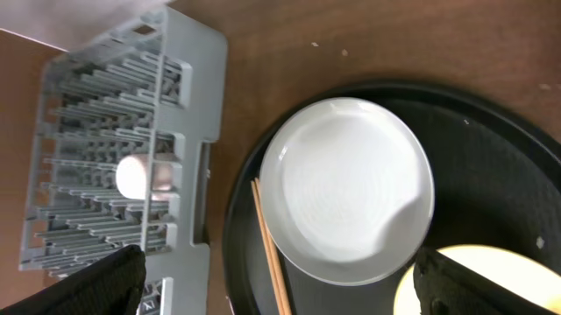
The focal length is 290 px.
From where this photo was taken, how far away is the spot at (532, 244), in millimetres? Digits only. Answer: 213
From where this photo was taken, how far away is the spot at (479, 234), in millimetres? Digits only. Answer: 232
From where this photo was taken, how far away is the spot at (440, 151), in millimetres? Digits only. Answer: 254
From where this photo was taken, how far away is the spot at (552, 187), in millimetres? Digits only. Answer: 210
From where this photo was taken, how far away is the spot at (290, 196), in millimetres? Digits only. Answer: 338
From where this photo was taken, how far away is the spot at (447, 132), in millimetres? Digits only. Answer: 253
